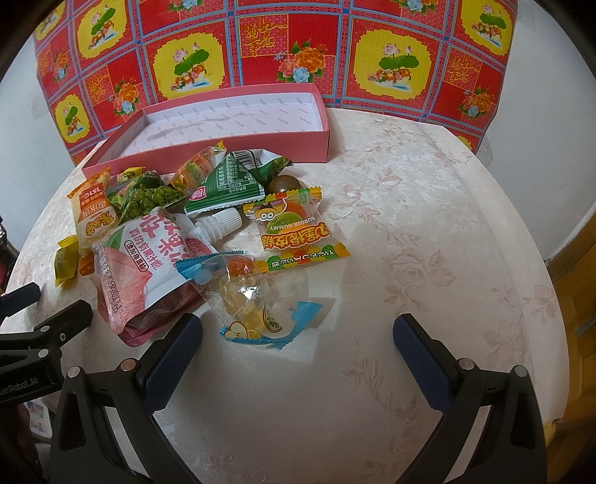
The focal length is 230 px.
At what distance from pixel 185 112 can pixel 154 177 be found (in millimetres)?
218

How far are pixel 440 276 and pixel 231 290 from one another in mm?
125

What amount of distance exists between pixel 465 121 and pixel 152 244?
1.519ft

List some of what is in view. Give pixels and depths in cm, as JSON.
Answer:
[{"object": "burger gummy packet", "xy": [294, 227], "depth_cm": 11.9}]

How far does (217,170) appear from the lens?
134 mm

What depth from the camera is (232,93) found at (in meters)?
0.269

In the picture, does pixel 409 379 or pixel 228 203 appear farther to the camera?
pixel 228 203

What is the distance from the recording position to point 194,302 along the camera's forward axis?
0.114 m

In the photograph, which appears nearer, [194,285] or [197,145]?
[194,285]

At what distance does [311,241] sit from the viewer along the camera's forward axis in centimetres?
11.5

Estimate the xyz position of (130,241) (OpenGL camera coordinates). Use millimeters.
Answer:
(-94, 4, -103)

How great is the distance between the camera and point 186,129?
246mm

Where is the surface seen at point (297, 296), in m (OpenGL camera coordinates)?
(-0.001, -0.025, -0.121)

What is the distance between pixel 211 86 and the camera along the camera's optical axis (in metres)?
0.258

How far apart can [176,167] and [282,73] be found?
0.670 feet

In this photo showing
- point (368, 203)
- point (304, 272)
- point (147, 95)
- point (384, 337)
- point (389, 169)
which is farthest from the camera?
point (147, 95)

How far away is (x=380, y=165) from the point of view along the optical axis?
19.5 cm

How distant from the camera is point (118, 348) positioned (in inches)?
3.71
